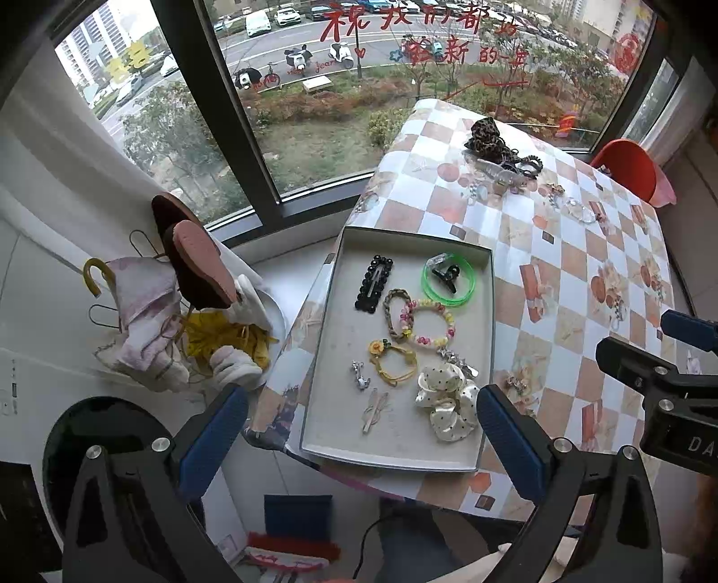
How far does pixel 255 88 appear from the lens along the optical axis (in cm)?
48.6

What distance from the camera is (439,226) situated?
15.92 inches

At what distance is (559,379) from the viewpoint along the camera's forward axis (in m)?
0.321

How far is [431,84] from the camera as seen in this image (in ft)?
2.051

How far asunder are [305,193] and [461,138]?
1.966 feet

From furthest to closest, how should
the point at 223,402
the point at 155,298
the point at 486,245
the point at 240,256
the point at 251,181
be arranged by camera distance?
the point at 240,256 → the point at 251,181 → the point at 155,298 → the point at 486,245 → the point at 223,402

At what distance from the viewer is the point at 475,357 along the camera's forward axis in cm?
33.6

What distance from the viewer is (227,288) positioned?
0.543 metres

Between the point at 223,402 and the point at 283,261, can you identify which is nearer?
the point at 223,402

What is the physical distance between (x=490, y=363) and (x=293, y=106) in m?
0.748

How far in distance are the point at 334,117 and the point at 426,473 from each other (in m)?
0.862

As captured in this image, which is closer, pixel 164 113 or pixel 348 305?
pixel 348 305

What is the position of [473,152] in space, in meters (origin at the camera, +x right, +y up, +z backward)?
(0.225, 0.310, -0.464)

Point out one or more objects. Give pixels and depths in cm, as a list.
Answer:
- gray tray [487,314]: 34.5 cm

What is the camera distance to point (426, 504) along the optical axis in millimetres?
279

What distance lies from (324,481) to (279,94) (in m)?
1.186

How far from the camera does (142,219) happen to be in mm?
462

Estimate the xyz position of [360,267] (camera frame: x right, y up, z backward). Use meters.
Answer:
(-0.003, 0.054, -0.381)
